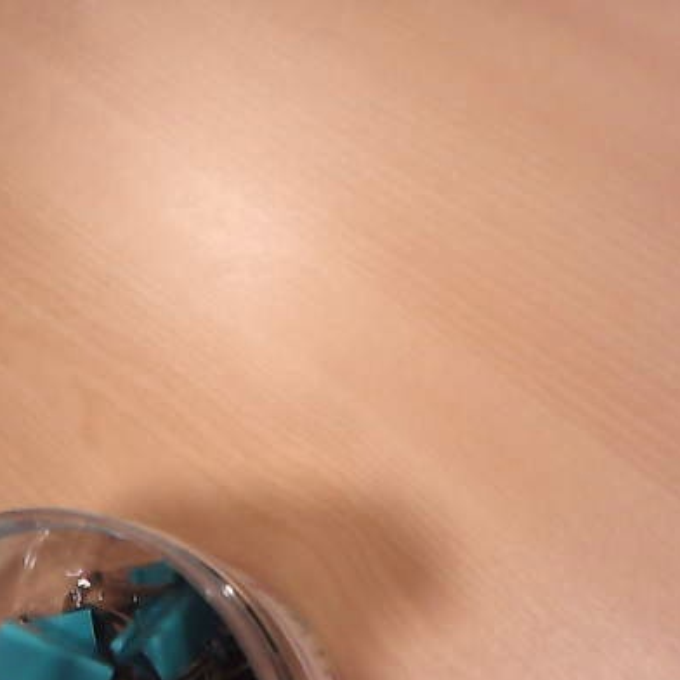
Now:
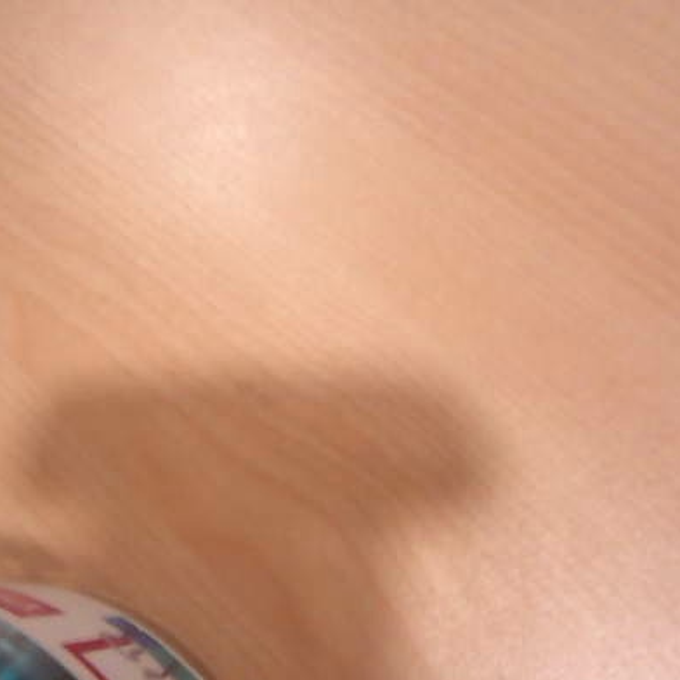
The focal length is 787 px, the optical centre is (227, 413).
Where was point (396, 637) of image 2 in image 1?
[359, 628]
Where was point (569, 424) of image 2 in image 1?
[474, 475]
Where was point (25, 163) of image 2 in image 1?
[90, 299]
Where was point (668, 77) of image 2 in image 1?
[534, 239]
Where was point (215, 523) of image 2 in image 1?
[230, 551]
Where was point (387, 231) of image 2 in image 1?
[347, 344]
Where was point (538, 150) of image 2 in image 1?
[448, 289]
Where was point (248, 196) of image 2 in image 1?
[250, 321]
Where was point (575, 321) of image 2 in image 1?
[475, 405]
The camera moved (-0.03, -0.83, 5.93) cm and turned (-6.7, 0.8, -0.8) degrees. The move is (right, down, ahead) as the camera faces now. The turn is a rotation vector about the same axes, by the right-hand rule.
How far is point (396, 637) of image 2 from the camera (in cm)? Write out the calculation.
In image 1: (359, 628)
Lens distortion: small
Corrected for the turn = (359, 628) rotated by (6.7, -0.8, 0.8) degrees = (342, 533)
Disparity in y = 533 − 637 = -104 px
Pixels from centre = 533 − 413 = 120 px
Depth = (focal length × move down − pixels from centre × move ahead) ÷ disparity = (787 × (-0.83) − 120 × 5.93) ÷ (-104) = (-653.21 − 711.6) ÷ (-104) = -1364.81 ÷ (-104) = 13.1 cm
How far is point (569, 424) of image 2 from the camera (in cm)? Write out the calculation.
In image 1: (474, 475)
Lens distortion: small
Corrected for the turn = (474, 475) rotated by (6.7, -0.8, 0.8) degrees = (461, 386)
Disparity in x = 461 − 569 = -108 px
Pixels from centre = 461 − 227 = 234 px
Depth = (focal length × move right − pixels from centre × move ahead) ÷ disparity = (787 × (-0.03) − 234 × 5.93) ÷ (-108) = (-23.61 − 1387.62) ÷ (-108) = -1411.23 ÷ (-108) = 13.1 cm
